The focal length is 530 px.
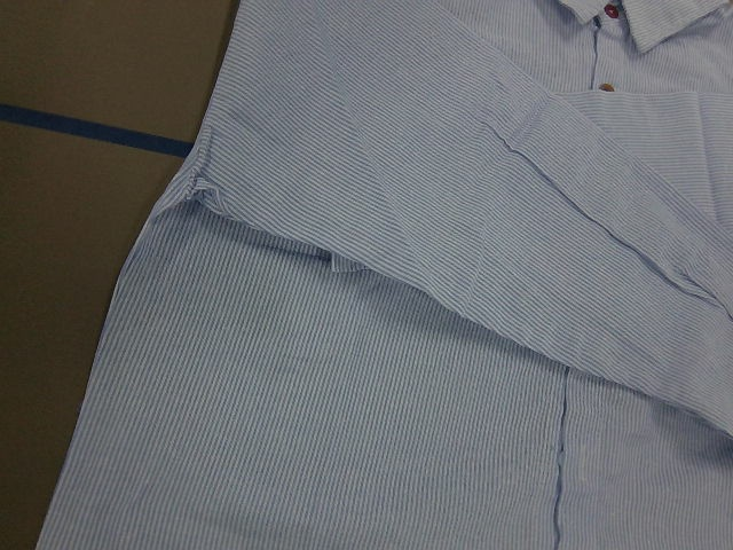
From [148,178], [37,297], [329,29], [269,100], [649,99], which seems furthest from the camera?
[649,99]

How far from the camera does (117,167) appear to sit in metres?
0.298

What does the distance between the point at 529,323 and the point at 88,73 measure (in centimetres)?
29.8

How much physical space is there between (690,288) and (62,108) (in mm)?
404

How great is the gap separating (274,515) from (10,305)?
0.173m

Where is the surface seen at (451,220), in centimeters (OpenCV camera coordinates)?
(5.2, -3.6, 33.0)

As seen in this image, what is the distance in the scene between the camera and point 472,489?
0.975 ft

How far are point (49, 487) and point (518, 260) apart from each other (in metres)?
0.283

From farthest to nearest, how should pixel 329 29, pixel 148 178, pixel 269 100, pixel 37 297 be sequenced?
1. pixel 329 29
2. pixel 269 100
3. pixel 148 178
4. pixel 37 297

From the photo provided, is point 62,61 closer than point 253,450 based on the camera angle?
No

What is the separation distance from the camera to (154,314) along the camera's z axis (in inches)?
11.18

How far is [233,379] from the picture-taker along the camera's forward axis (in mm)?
285

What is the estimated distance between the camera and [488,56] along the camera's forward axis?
36.6cm

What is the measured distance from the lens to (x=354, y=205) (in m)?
0.319

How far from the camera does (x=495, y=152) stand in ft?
1.144

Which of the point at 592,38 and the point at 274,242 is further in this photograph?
the point at 592,38

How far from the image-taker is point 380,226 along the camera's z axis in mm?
317

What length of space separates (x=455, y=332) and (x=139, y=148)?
0.211m

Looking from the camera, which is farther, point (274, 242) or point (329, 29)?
point (329, 29)

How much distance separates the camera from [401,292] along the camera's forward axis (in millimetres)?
316

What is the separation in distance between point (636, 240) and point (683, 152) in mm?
85

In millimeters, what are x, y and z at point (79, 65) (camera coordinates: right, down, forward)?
(-166, -122, 306)

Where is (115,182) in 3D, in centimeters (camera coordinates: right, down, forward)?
(-14.0, -5.3, 29.6)
